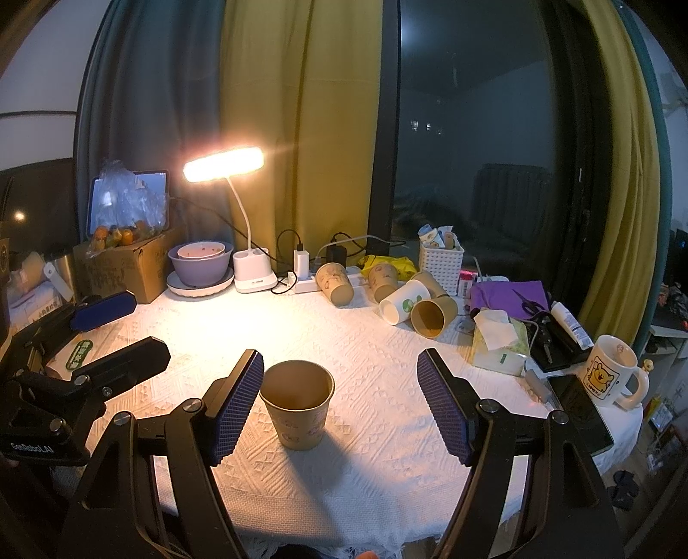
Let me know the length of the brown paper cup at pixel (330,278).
10.2 cm

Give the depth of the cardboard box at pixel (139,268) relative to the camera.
44.4 cm

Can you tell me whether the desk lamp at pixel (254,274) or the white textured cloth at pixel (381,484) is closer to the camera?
the white textured cloth

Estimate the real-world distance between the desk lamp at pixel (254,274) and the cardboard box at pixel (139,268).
28.0 cm

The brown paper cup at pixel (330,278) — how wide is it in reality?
5.9 cm

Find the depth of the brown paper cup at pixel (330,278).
55.9 cm

